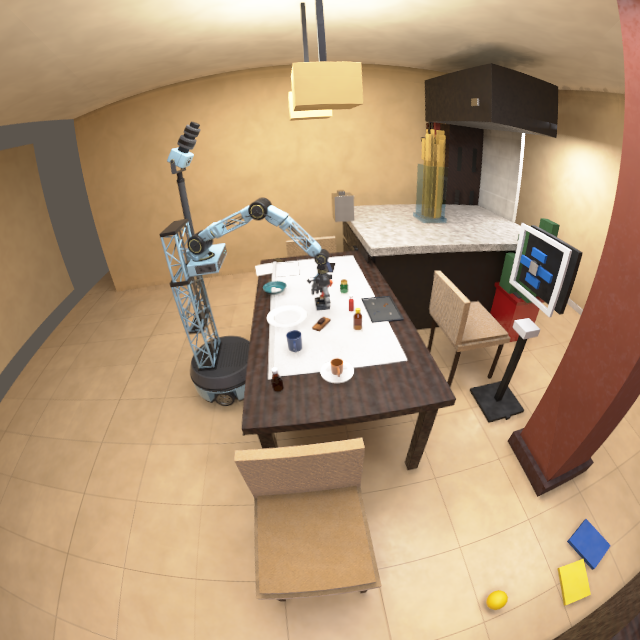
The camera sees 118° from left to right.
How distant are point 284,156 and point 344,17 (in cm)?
217.2

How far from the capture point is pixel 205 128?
3.246 m

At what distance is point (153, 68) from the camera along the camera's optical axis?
6.668 ft

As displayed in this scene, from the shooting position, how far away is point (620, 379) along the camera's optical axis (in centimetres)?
94.3

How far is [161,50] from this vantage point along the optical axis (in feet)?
5.391

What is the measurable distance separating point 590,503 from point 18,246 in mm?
7163

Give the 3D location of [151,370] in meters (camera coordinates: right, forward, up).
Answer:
(-1.660, 2.727, -0.497)

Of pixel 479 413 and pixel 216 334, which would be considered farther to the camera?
pixel 216 334

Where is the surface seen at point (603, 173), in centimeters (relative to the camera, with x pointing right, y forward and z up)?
(330.8, 225.3, 171.0)

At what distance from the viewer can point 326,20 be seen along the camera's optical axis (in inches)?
62.53

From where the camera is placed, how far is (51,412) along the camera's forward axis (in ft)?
7.186

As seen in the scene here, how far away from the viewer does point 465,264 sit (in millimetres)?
2693

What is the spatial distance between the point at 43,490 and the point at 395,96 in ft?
18.419

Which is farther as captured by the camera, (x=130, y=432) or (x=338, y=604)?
(x=130, y=432)

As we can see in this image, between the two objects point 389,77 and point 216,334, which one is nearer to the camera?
point 216,334

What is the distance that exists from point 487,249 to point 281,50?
9.363 feet

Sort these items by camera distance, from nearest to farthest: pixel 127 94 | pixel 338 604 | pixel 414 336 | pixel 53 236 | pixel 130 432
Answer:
pixel 338 604 < pixel 414 336 < pixel 130 432 < pixel 127 94 < pixel 53 236

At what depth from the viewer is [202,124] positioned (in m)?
3.209

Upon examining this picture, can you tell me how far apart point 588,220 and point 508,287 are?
1778 mm

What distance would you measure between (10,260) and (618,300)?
635.6 cm

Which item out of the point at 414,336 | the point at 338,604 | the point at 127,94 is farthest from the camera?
the point at 127,94

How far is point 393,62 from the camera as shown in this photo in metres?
2.843

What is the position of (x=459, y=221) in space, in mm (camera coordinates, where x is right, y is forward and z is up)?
(1532, 3064, 1082)
